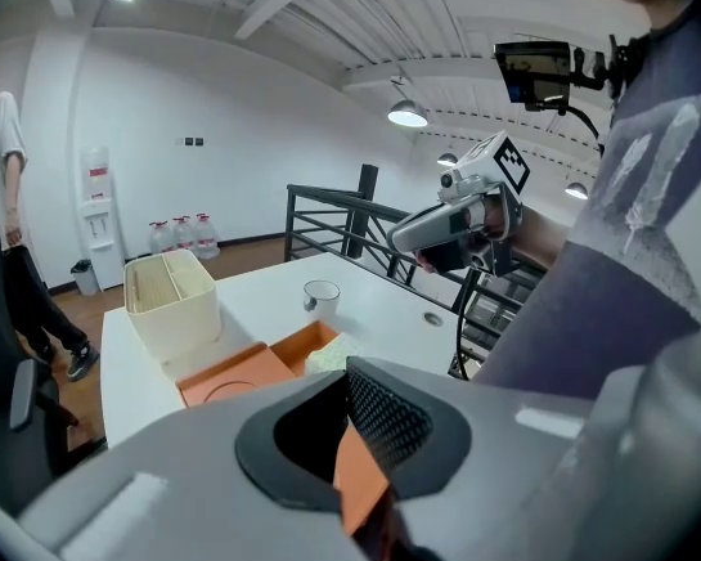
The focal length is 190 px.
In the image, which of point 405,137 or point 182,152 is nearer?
point 182,152

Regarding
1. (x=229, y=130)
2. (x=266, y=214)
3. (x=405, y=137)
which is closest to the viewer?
(x=229, y=130)

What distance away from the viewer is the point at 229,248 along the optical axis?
2.440m

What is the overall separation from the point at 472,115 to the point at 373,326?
15.135 feet

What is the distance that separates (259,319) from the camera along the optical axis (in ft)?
1.387

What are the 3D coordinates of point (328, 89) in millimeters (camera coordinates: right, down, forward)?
(-310, -3154, 2363)

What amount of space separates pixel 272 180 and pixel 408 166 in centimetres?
371.2

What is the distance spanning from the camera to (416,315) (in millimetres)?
567

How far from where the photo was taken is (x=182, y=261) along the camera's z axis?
0.358 m

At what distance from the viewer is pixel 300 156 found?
2618mm

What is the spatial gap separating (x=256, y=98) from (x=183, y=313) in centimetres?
307.8

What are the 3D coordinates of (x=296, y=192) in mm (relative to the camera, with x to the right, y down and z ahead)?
(-432, -714, 1440)

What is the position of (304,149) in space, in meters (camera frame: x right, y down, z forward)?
(-0.704, -2.048, 2.612)

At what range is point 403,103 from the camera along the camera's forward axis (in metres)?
1.867

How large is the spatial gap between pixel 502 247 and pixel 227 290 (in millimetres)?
600

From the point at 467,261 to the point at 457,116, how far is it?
4676mm

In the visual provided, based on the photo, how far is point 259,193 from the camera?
2446mm

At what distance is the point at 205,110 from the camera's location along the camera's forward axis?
57.62 inches

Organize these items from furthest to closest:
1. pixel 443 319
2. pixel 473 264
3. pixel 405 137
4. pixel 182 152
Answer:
pixel 405 137 → pixel 182 152 → pixel 443 319 → pixel 473 264

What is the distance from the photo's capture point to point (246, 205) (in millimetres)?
2388

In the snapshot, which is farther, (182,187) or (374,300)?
(182,187)

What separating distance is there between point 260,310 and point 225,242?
2.528 meters

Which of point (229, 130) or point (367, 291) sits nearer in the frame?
point (367, 291)
